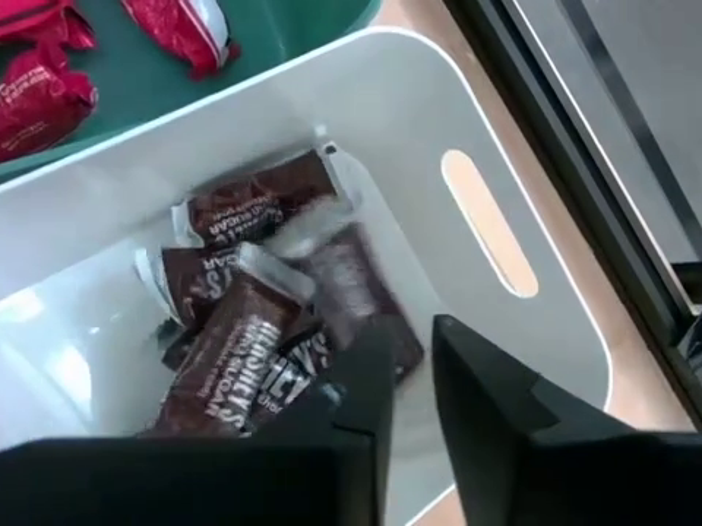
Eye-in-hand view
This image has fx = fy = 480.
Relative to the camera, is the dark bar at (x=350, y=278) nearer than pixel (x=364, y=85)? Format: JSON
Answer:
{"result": false}
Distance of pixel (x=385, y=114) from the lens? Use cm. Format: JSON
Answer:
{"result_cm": 16.8}
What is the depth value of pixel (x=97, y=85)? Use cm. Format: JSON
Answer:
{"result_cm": 18.4}
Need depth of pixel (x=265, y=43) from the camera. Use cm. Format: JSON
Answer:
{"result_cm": 20.1}
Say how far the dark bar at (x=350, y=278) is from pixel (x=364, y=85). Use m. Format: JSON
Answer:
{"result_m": 0.076}
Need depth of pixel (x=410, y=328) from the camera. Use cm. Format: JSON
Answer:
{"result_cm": 20.4}
